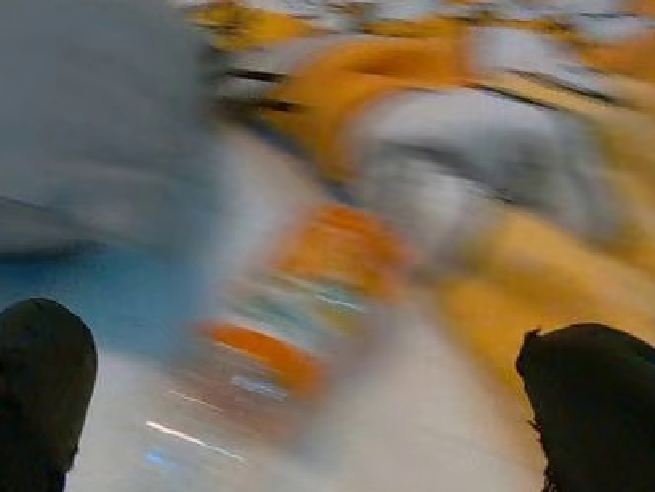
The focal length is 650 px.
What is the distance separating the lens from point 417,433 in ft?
0.891

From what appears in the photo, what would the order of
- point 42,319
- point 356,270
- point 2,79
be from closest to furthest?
1. point 42,319
2. point 2,79
3. point 356,270

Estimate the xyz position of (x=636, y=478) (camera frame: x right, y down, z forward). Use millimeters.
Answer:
(35, 27, 77)

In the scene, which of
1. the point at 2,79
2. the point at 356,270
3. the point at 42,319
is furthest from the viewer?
the point at 356,270

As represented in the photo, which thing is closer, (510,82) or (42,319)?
(42,319)

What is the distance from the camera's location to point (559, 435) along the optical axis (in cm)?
9.5

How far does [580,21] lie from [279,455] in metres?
0.622

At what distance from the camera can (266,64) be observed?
1.499 feet

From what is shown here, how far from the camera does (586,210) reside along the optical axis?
1.119 ft

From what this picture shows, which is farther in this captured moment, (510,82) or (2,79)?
(510,82)

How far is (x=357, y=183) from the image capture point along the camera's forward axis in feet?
1.276

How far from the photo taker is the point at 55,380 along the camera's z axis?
0.079 m

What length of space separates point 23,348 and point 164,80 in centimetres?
23.2

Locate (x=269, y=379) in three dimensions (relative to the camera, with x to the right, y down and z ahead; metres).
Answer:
(-0.026, 0.059, 0.283)

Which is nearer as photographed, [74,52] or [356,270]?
[74,52]

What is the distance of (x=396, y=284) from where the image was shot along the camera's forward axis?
328mm

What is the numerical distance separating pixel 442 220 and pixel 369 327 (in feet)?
0.224

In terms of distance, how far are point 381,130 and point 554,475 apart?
0.298m

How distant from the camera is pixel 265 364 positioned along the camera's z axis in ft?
0.943

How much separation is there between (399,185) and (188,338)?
14.2cm

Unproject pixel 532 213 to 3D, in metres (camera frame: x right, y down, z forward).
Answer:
(0.098, -0.015, 0.328)

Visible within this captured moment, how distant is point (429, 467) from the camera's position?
0.261 metres

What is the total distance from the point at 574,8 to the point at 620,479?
0.763 m
